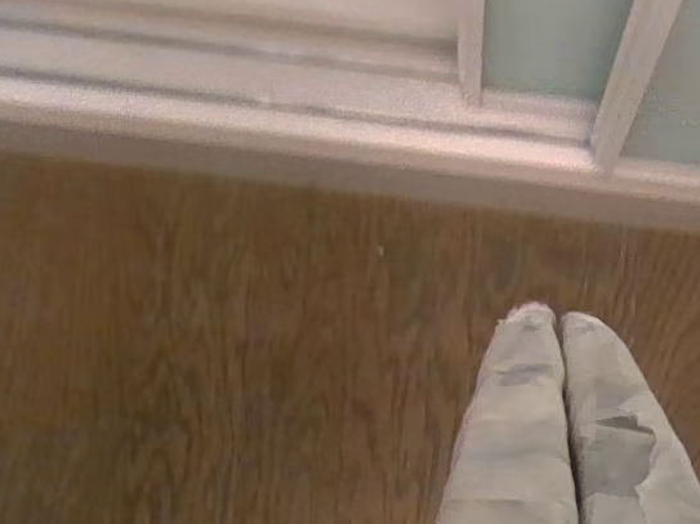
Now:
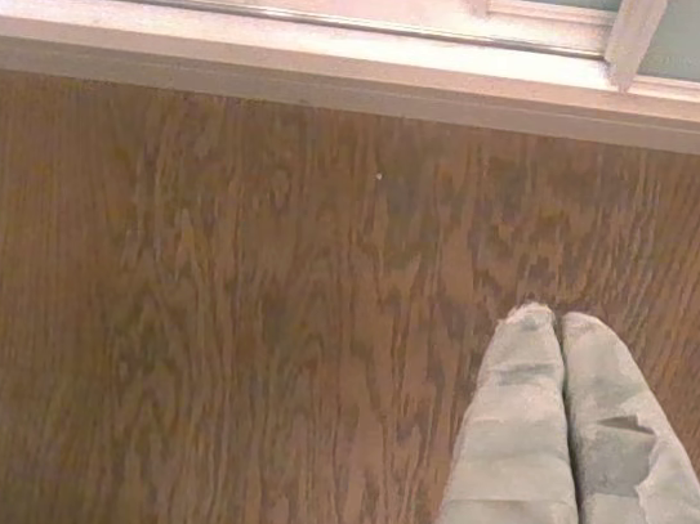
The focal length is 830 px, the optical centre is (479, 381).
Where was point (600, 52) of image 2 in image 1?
[585, 136]
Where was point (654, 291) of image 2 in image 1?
[637, 355]
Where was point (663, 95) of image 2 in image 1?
[644, 175]
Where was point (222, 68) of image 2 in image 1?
[239, 153]
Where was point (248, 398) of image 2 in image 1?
[255, 456]
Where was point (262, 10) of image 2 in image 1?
[276, 101]
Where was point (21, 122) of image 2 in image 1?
[51, 202]
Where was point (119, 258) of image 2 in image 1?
[137, 324]
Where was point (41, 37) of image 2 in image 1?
[76, 125]
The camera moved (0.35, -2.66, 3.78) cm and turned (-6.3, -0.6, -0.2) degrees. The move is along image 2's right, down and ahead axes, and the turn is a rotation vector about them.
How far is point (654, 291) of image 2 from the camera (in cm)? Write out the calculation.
Match in image 1: (637, 355)
Lens distortion: small
Corrected for the turn = (637, 355) rotated by (6.3, 0.6, 0.2) degrees = (648, 263)
Disparity in y = 263 − 291 = -28 px
Pixels from centre = 263 − 381 = -118 px
Depth = (focal length × move down − pixels from centre × move ahead) / disparity = (830 × (-2.66) − (-118) × 3.78) / (-28) = (-2207.8 − (-446.04)) / (-28) = -1761.76 / (-28) = 62.9 cm
